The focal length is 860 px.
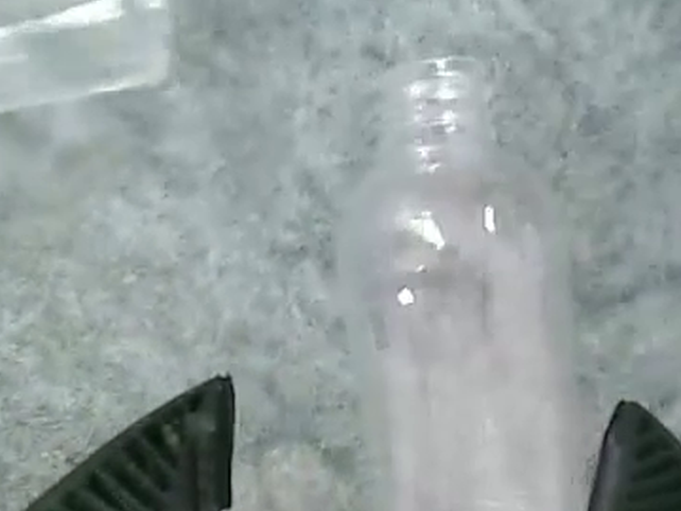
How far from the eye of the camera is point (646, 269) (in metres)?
0.19

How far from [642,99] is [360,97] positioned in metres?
0.05

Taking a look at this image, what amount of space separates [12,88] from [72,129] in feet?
0.04

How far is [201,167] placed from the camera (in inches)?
6.85

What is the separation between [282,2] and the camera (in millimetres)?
161

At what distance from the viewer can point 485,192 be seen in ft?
0.58

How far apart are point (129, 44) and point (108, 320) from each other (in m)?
0.06

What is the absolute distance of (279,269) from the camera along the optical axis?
184 mm

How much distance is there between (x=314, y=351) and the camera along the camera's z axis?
0.19 meters

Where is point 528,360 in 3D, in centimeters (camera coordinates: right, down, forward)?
(4.2, 2.4, 19.5)

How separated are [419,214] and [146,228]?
5.7 cm

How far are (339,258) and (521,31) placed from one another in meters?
0.06

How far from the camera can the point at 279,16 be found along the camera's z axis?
16.2 cm

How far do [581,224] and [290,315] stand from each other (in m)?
0.07

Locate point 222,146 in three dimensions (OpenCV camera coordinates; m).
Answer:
(-0.024, -0.022, 0.172)

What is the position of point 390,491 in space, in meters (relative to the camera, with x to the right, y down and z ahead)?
(0.012, 0.058, 0.211)

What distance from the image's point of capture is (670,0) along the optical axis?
16.3cm

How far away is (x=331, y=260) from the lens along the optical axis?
0.18 metres
